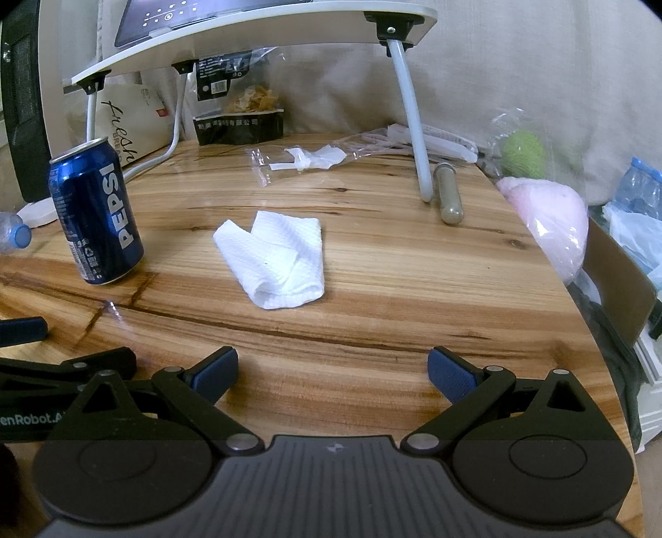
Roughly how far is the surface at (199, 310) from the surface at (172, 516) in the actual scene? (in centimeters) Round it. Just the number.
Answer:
16
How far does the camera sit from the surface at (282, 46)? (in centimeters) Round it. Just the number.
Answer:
47
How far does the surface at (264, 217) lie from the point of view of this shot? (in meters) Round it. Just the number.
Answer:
0.26
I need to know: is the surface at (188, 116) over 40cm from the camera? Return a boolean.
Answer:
True
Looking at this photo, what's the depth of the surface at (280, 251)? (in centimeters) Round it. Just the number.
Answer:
21
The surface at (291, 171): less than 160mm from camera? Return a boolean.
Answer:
False
